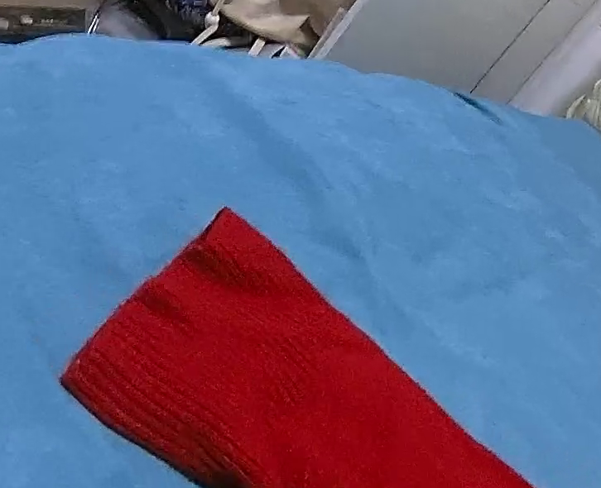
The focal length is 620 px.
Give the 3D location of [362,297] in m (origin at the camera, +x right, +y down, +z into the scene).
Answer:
(0.023, 0.020, 0.228)

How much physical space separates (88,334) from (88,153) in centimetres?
7.0

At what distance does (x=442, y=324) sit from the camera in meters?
0.25

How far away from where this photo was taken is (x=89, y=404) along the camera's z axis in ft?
0.43

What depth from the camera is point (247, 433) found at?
144 mm

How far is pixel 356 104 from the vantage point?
350 mm

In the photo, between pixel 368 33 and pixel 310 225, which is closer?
pixel 310 225

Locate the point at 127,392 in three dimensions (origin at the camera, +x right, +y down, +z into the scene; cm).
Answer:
(-4.1, 3.4, 13.7)

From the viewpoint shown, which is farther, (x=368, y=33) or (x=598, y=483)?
(x=368, y=33)

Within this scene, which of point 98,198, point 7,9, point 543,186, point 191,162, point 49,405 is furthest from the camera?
point 7,9

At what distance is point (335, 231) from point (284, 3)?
1.897ft

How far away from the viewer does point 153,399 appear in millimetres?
139

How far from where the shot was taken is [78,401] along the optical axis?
0.13 m

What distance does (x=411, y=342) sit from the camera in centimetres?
23.0

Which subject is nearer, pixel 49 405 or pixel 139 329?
pixel 49 405

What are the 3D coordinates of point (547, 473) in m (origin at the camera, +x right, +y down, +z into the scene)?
(0.107, 0.094, 0.233)

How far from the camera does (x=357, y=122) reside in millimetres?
332

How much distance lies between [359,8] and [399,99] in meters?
0.32

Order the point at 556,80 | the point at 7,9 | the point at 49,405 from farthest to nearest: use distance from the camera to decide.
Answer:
the point at 556,80 → the point at 7,9 → the point at 49,405

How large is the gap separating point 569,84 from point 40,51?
5.000 feet

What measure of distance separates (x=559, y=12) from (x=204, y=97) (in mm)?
1272

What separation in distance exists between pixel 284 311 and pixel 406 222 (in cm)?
12.4

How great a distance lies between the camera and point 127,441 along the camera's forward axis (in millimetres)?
133
